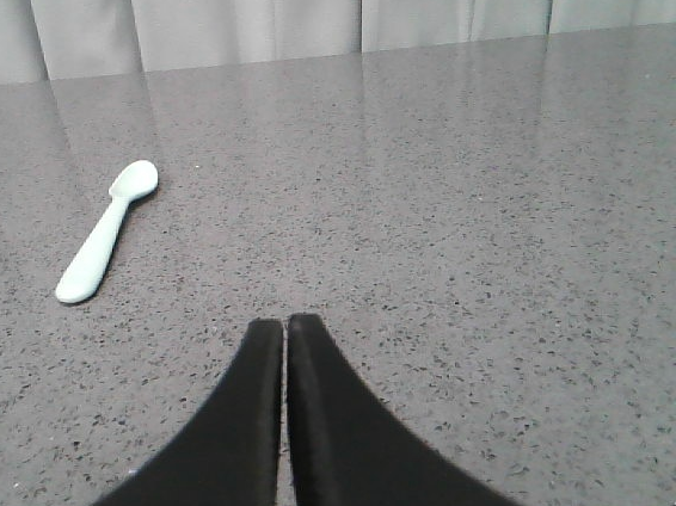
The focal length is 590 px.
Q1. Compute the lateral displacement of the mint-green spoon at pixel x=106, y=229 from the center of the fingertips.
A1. Left: 10 cm.

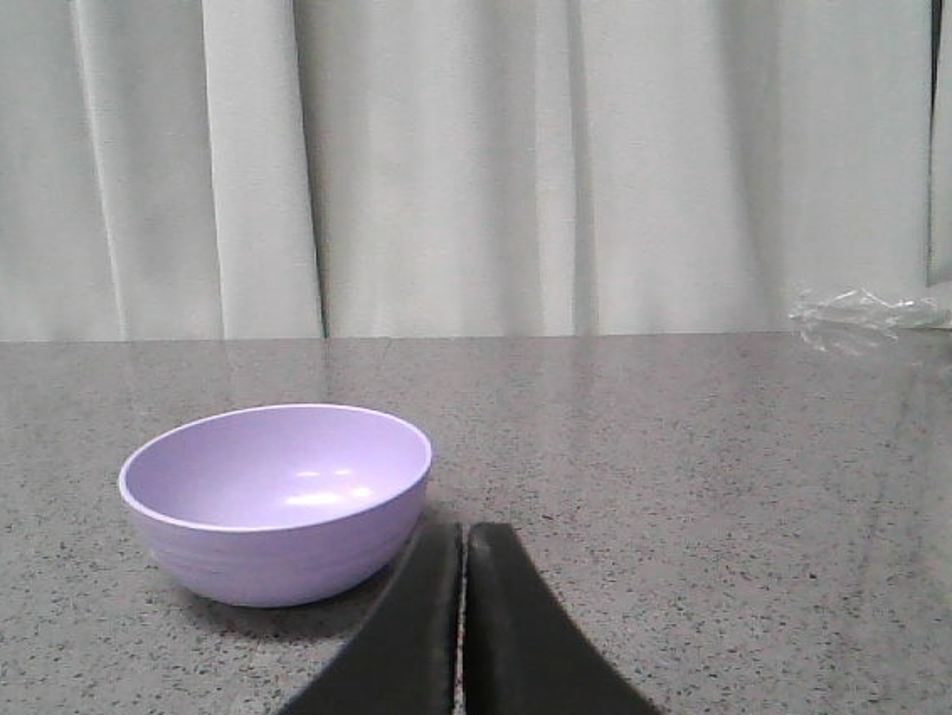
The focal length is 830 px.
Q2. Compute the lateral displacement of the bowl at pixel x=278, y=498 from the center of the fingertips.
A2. Left: 9 cm.

